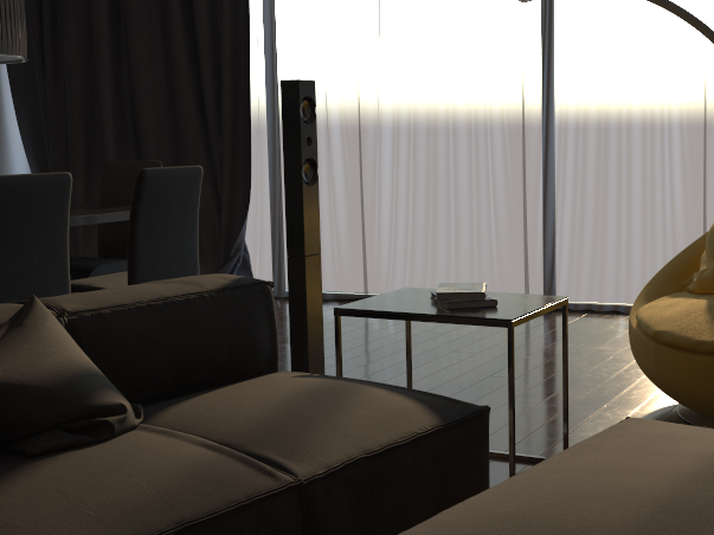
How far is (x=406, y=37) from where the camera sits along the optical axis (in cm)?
652

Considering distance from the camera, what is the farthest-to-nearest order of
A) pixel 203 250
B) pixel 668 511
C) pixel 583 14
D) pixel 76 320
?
pixel 203 250 > pixel 583 14 > pixel 76 320 > pixel 668 511

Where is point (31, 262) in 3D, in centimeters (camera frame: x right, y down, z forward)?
(-112, -2, 390)

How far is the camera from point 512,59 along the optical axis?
20.4 ft

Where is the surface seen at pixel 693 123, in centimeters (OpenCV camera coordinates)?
(192, -83, 576)

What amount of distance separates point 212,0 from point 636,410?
420 centimetres

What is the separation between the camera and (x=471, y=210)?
647 centimetres

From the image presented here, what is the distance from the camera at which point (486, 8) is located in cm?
619

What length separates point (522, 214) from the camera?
6295 mm

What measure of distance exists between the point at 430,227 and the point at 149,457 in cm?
449

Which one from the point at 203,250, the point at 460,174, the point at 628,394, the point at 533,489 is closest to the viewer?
the point at 533,489

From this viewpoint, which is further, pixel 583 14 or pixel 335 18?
pixel 335 18

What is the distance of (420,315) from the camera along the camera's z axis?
10.1 feet

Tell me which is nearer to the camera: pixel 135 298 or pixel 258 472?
pixel 258 472

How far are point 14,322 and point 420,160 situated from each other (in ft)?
13.8

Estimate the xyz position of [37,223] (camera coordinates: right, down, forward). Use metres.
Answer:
(-1.10, -0.16, 3.89)

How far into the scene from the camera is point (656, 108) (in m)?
5.85

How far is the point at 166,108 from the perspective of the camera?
23.6 ft

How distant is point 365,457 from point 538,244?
412 cm

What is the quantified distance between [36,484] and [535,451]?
1.91m

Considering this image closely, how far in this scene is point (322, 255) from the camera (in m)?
6.93

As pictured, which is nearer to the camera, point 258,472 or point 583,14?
point 258,472

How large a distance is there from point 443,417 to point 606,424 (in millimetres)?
1430
